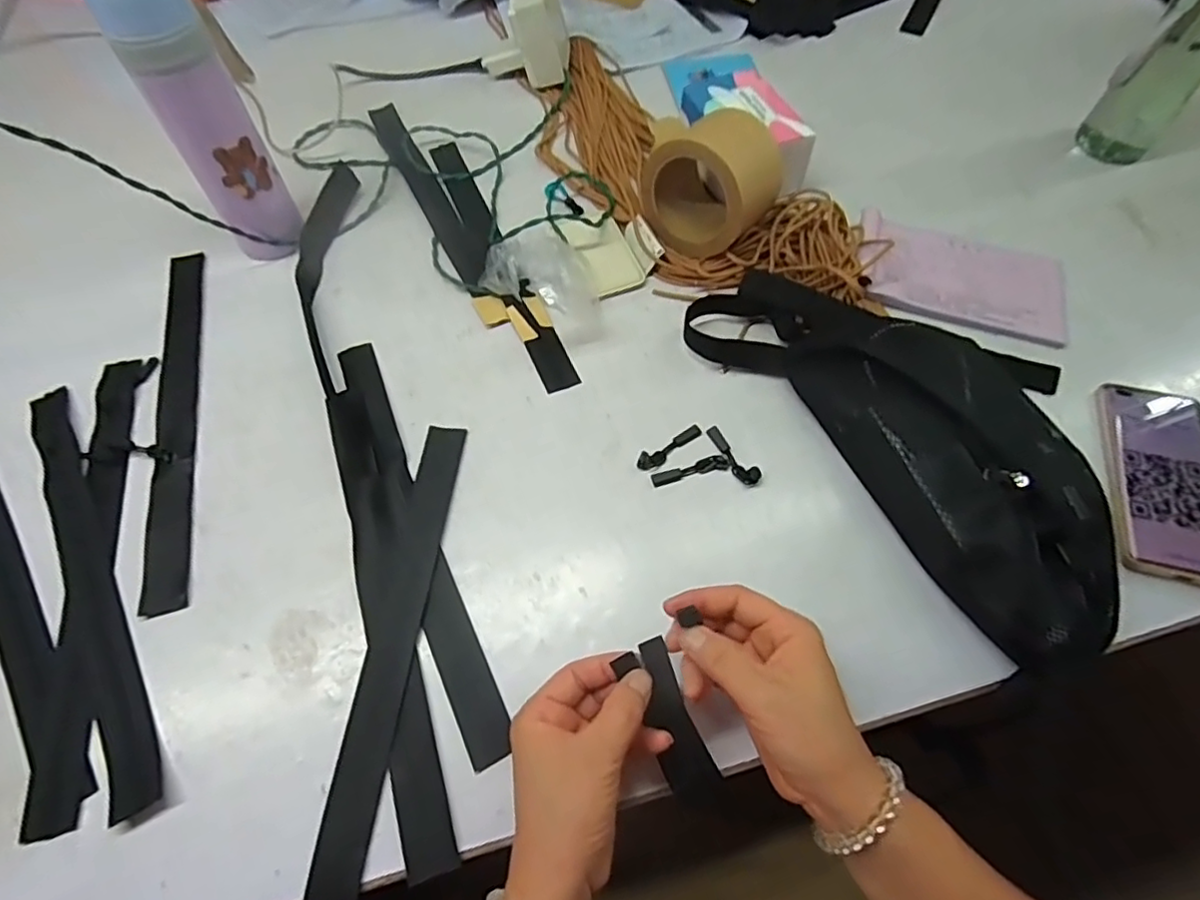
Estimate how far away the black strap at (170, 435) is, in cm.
50.9
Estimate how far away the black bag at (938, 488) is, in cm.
48.1
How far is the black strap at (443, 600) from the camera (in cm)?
46.0
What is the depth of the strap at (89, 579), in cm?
44.1
